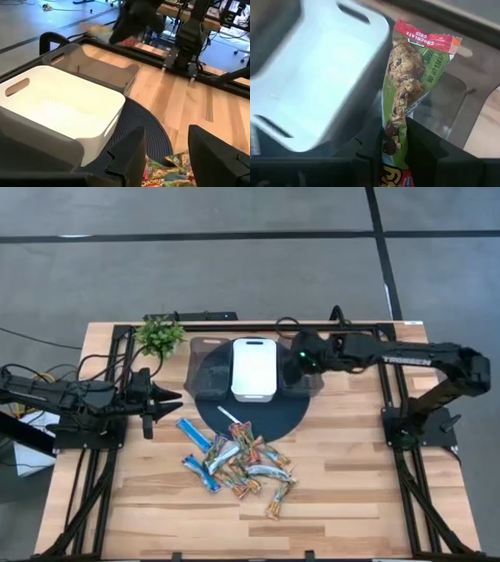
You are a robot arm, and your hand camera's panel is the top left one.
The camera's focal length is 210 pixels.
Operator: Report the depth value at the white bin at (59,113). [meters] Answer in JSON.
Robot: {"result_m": 0.448}
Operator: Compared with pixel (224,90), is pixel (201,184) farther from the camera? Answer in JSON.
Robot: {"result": false}
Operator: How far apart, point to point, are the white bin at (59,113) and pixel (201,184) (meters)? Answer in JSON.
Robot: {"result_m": 0.402}
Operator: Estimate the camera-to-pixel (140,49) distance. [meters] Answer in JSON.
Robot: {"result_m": 0.799}
